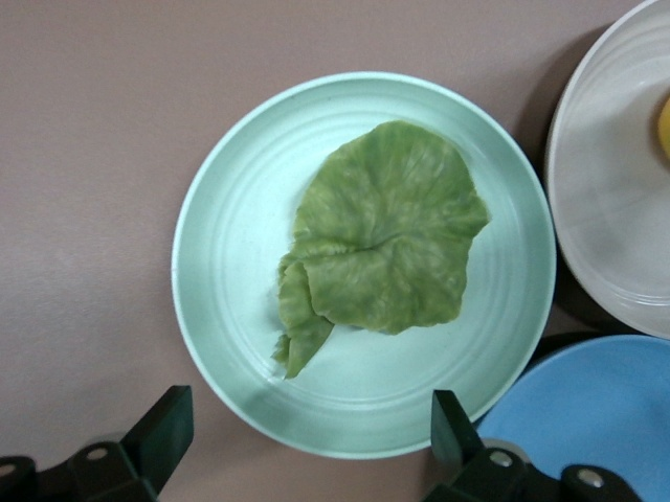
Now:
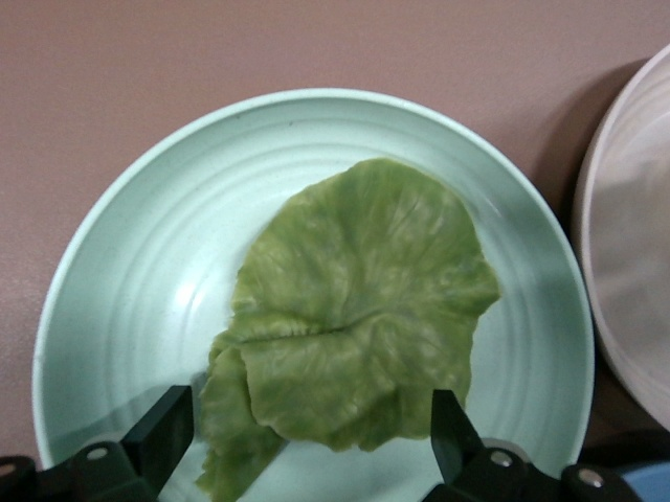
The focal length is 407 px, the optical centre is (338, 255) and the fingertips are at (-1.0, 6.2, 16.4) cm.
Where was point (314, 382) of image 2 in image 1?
[354, 284]
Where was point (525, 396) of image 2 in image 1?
[506, 295]
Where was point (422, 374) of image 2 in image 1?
[430, 278]
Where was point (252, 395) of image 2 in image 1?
[312, 294]
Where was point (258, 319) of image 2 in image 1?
[311, 243]
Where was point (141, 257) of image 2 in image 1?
[228, 202]
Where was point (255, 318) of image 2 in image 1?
[310, 243]
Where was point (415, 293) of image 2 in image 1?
[424, 220]
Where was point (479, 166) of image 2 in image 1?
[471, 124]
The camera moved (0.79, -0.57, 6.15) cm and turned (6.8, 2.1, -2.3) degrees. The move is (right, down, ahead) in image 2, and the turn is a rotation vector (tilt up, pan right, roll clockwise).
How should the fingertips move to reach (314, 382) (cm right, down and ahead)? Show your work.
Match in image 1: (354, 284)
Lens distortion: small
Corrected for the turn = (354, 284) rotated by (-6.8, -2.1, 2.3) degrees = (337, 333)
Shift in y = 333 - 382 = -49 px
Pixels from centre = 333 - 255 = 78 px
Depth = (focal length * move down - pixels from centre * move ahead) / shift = (407 * (-0.57) - 78 * 6.15) / (-49) = (-231.99 - 479.7) / (-49) = -711.69 / (-49) = 14.5 cm
Right of the camera = (x - centre x) * depth / focal length = (314 - 338) * 14.5 / 407 = -0.9 cm
Down from the camera = (y - centre y) * depth / focal length = (382 - 255) * 14.5 / 407 = 4.5 cm
Offset = (right, down, depth) - fingertips = (-0.9, 4.5, 14.5) - (-1.0, 6.2, 16.4) = (0.1, -1.7, -1.9) cm
Would the fingertips close on that exact spot? no
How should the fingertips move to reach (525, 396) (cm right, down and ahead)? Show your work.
Match in image 1: (506, 295)
Lens distortion: small
Corrected for the turn = (506, 295) rotated by (-6.8, -2.1, 2.3) degrees = (489, 350)
Shift in y = 350 - 396 = -46 px
Pixels from centre = 350 - 255 = 95 px
Depth = (focal length * move down - pixels from centre * move ahead) / shift = (407 * (-0.57) - 95 * 6.15) / (-46) = (-231.99 - 584.25) / (-46) = -816.24 / (-46) = 17.7 cm
Right of the camera = (x - centre x) * depth / focal length = (525 - 338) * 17.7 / 407 = 8.1 cm
Down from the camera = (y - centre y) * depth / focal length = (396 - 255) * 17.7 / 407 = 6.1 cm
Offset = (right, down, depth) - fingertips = (8.1, 6.1, 17.7) - (-1.0, 6.2, 16.4) = (9.1, -0.1, 1.3) cm
Would the fingertips close on that exact spot? no
